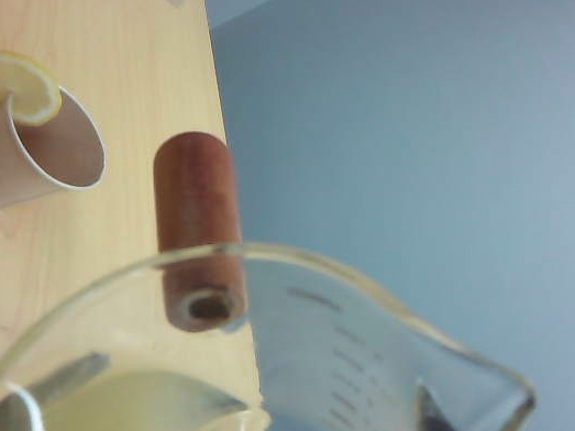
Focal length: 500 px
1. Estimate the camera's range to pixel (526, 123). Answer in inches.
Approx. 63.3 inches.
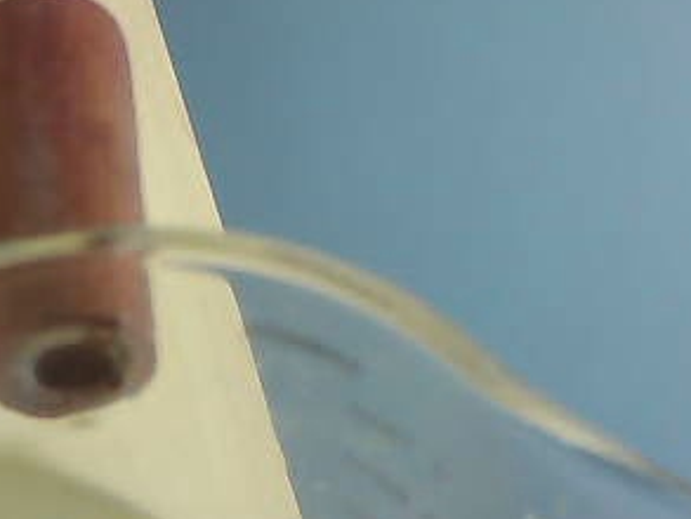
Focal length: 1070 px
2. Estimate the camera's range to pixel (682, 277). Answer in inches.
Approx. 60.6 inches.
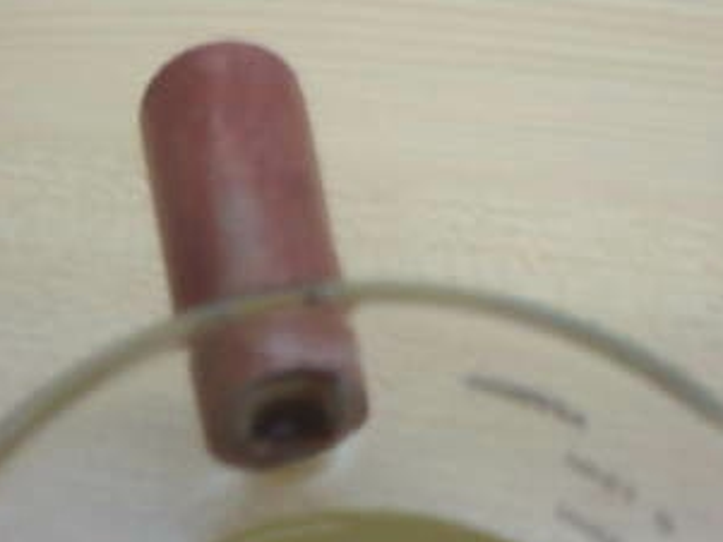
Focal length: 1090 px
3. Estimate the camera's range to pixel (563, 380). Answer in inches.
Approx. 5.7 inches.
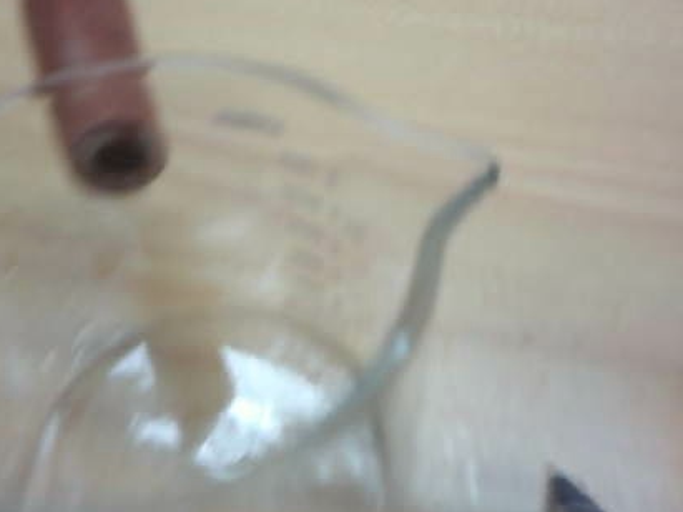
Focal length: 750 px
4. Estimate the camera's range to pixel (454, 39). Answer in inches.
Approx. 7.3 inches.
